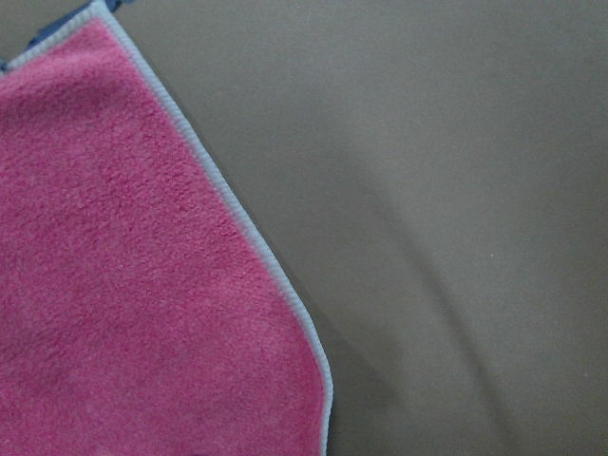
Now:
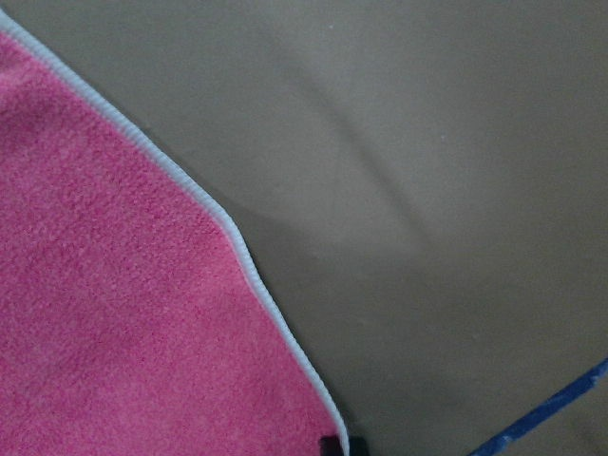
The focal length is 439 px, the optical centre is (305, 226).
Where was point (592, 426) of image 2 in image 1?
out of view
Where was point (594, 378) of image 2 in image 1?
out of view
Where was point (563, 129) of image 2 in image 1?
out of view
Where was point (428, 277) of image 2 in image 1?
out of view
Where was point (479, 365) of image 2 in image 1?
out of view
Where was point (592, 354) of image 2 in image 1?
out of view
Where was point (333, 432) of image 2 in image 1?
out of view
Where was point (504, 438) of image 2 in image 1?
out of view
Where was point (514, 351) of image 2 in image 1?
out of view
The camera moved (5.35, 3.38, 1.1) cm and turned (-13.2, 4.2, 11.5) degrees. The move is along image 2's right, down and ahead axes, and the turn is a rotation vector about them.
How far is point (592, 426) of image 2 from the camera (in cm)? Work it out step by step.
Match in image 1: out of view, so can't triangulate
Depth ≈ 23.4 cm
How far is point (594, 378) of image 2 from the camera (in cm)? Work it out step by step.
Match in image 1: out of view, so can't triangulate
Depth ≈ 22.7 cm
